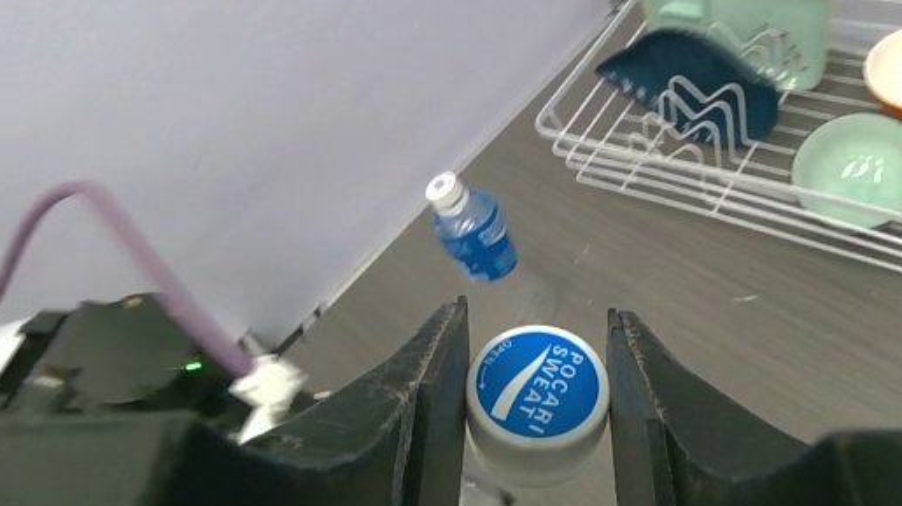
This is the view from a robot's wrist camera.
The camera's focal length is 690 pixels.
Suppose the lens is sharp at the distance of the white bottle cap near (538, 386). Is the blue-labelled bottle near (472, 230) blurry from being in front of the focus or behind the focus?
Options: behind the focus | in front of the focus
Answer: behind the focus
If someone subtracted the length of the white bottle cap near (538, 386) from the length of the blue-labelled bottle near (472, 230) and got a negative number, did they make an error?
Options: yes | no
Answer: yes
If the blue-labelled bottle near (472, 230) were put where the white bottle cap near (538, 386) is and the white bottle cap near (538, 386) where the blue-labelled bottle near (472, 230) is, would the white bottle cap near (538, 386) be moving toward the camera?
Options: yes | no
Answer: no
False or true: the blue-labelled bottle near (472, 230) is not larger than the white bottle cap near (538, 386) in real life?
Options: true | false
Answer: false
